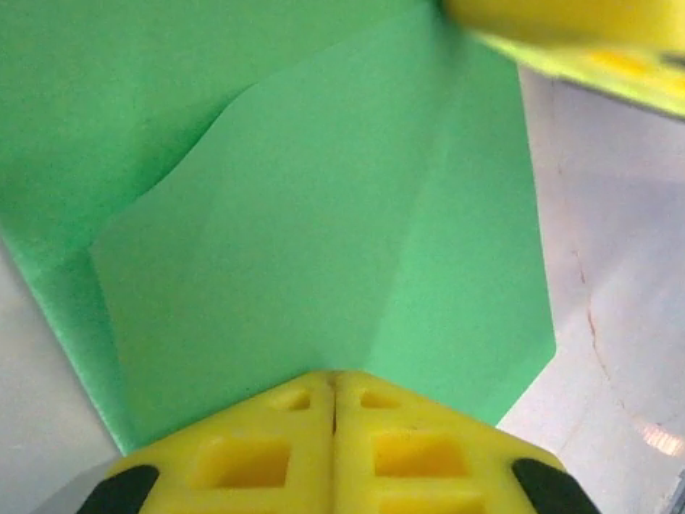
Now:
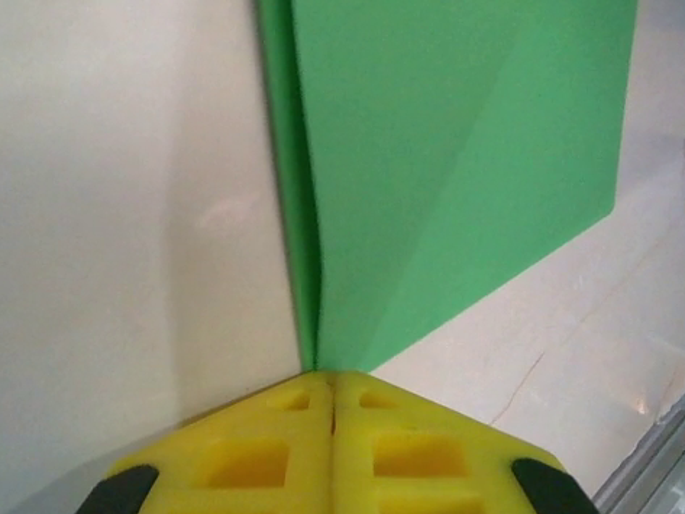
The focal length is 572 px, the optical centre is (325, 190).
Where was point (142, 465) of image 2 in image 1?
on the gripper
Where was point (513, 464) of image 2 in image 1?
on the gripper
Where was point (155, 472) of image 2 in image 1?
on the gripper
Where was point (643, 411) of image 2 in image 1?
out of view
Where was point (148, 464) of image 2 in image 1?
on the gripper
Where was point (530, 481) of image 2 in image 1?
on the gripper
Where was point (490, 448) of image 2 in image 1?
on the gripper
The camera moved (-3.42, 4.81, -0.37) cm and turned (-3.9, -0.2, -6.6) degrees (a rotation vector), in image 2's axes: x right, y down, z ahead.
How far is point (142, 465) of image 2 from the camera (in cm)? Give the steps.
Same point in image 1: it moves with the camera, so can't triangulate
Estimated depth ≈ 6.4 cm
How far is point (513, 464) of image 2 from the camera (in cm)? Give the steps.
Same point in image 1: it moves with the camera, so can't triangulate
Estimated depth ≈ 6.3 cm
